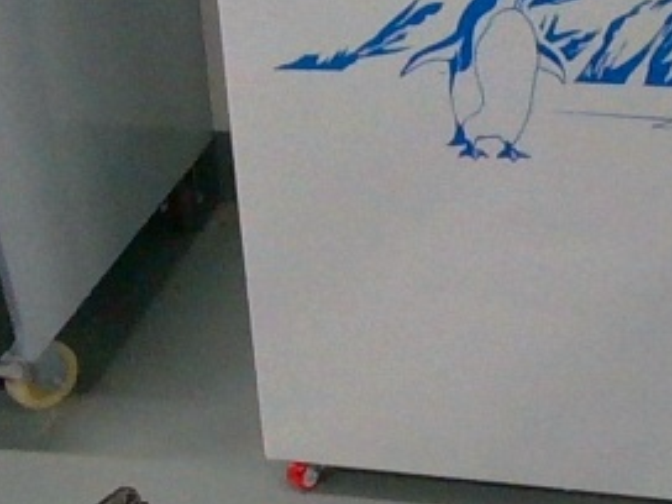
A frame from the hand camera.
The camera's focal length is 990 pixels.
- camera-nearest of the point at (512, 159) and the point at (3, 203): The point at (512, 159)
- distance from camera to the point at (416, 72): 62.3 cm
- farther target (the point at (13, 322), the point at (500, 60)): The point at (13, 322)
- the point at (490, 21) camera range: 59.7 cm
